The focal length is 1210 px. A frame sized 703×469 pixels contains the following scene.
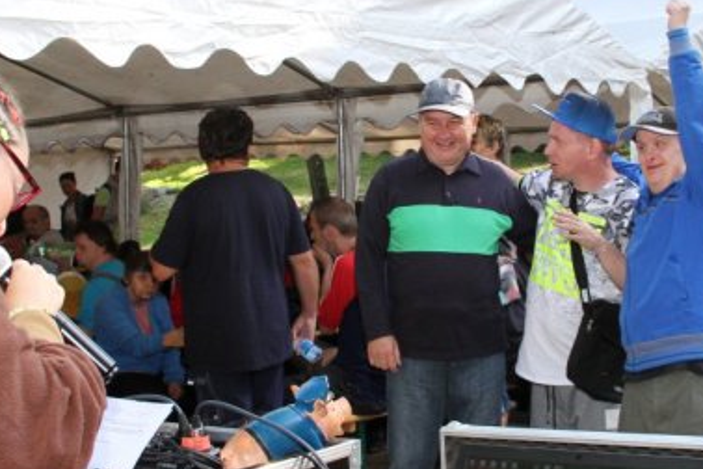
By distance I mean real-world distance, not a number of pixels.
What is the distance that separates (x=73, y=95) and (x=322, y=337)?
286 centimetres

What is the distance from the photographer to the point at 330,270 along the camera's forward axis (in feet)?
20.6

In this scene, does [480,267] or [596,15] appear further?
[596,15]

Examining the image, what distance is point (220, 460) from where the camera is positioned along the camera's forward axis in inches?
90.8

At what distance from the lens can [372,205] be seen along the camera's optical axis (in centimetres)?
428

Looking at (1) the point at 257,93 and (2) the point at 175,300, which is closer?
(2) the point at 175,300

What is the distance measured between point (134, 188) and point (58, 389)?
24.2ft

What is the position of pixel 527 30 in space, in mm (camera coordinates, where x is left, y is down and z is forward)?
(-844, -977, 5809)

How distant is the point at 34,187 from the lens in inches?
70.5

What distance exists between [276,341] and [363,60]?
123 centimetres

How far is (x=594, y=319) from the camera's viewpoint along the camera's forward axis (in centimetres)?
385

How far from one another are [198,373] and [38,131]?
4473 millimetres

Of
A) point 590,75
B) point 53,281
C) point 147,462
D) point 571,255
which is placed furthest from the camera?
point 590,75

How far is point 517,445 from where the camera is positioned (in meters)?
2.07

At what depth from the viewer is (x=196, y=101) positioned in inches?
315

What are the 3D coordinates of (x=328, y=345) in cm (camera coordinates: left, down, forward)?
(12, 59, 643)

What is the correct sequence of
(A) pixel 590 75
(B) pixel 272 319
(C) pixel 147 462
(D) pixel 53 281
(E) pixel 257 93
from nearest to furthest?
(D) pixel 53 281, (C) pixel 147 462, (B) pixel 272 319, (A) pixel 590 75, (E) pixel 257 93

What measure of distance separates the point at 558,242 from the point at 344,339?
1862 millimetres

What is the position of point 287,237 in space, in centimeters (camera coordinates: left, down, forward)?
(27, 1, 512)

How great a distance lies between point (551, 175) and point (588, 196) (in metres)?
0.20

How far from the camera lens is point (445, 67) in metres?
5.34

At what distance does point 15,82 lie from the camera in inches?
304

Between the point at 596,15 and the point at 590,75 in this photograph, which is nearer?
the point at 590,75
